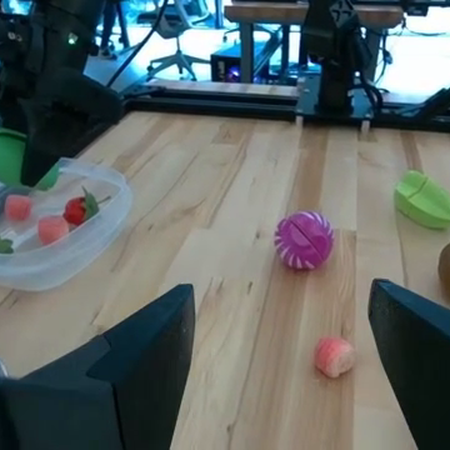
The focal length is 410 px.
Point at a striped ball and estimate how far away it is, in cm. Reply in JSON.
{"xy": [304, 233], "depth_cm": 36.6}
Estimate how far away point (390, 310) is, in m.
0.092
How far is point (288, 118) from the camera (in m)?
0.687
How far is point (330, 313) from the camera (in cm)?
34.4
